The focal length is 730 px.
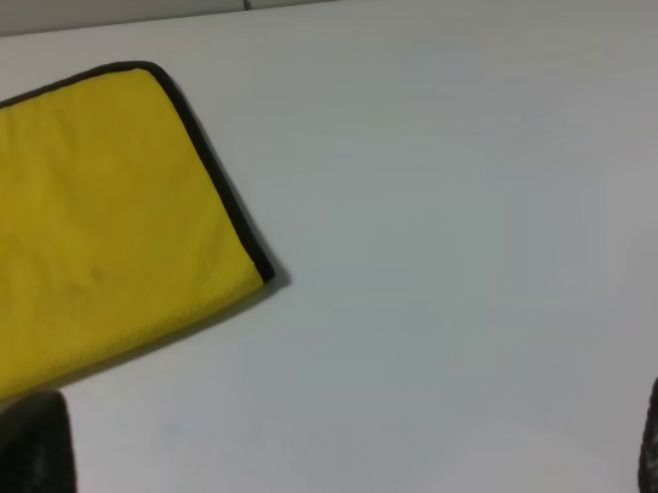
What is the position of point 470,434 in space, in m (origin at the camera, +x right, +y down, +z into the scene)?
(0.075, 0.099, 0.385)

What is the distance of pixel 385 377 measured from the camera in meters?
0.413

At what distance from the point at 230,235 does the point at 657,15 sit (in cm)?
41.4

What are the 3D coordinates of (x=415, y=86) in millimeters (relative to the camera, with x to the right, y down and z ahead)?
(69, -129, 591)

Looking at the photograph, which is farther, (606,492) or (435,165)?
(435,165)

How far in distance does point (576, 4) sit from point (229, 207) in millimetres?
368

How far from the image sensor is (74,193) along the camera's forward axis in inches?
20.74

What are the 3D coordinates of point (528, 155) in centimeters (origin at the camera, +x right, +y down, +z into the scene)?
(14.3, -6.5, 52.3)

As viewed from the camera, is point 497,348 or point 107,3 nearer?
point 497,348

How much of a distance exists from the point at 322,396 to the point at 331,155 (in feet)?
0.672

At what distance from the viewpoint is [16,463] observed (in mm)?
106

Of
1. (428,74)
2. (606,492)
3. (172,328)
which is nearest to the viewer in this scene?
(606,492)

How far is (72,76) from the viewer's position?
2.041 feet

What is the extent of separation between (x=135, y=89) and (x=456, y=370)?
14.14 inches

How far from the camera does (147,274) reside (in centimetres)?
47.1

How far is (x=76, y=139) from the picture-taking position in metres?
0.566

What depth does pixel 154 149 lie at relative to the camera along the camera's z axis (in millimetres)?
551

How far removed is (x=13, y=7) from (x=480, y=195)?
47.4 centimetres

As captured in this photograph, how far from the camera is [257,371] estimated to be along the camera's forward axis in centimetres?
42.4

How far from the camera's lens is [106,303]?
45.8 centimetres

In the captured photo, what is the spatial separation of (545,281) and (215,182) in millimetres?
237

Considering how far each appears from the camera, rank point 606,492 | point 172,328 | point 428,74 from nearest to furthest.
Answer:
point 606,492, point 172,328, point 428,74
